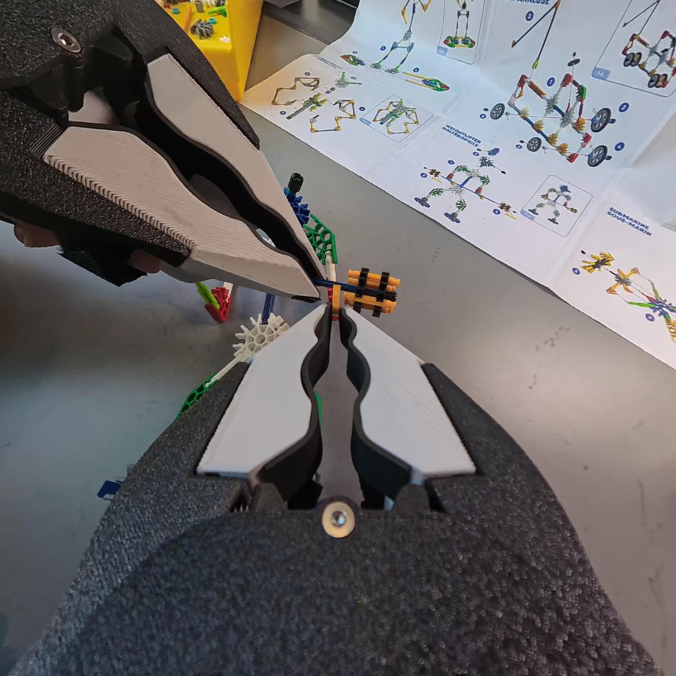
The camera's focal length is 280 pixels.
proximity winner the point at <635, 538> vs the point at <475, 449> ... the point at <475, 449>
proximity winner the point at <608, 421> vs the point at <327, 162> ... the point at <608, 421>
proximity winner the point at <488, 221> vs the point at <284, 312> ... the point at <284, 312>
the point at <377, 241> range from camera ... 242 mm
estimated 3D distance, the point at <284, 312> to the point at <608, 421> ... 232 mm
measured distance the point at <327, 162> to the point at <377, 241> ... 108 mm
